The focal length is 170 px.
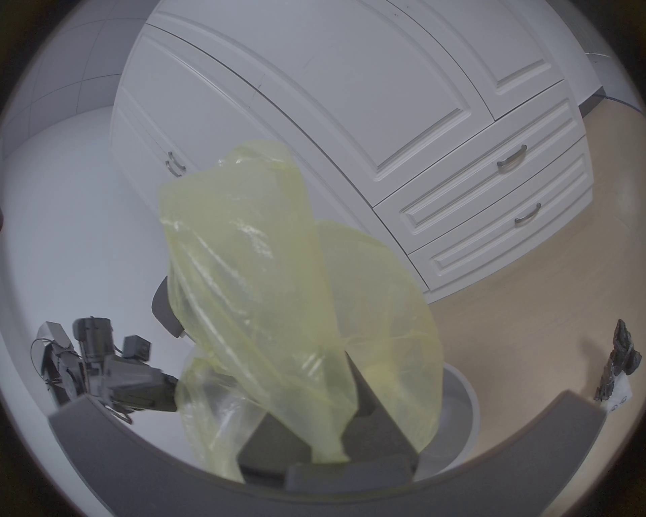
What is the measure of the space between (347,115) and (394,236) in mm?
334

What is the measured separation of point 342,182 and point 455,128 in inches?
12.00

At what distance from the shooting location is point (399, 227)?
45.1cm

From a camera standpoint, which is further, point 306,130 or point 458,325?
point 458,325

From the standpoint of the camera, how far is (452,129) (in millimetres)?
277

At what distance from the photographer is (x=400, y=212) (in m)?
0.427

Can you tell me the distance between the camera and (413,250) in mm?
481

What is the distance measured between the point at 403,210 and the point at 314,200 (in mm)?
242

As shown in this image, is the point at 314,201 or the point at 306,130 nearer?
the point at 306,130

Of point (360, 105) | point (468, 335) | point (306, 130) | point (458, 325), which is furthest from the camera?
point (458, 325)

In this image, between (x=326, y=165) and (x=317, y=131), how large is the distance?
3.45 inches

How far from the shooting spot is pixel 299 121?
353 mm

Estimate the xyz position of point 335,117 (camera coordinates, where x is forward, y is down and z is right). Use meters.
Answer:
(0.333, -0.326, 0.029)

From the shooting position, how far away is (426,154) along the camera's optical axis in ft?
1.078

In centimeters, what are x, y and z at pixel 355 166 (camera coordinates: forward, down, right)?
(39.1, -22.7, 7.8)

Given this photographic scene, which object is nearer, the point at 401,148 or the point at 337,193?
the point at 401,148

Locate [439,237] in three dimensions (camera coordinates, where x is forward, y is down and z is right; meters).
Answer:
(0.435, -0.062, 0.331)

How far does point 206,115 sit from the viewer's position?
367 mm

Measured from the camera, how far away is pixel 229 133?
396mm

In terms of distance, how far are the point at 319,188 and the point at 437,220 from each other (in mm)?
331

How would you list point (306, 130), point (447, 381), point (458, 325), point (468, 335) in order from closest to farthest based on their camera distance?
1. point (447, 381)
2. point (306, 130)
3. point (468, 335)
4. point (458, 325)

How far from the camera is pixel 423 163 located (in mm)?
343

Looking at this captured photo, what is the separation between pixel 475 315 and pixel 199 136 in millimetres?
1047
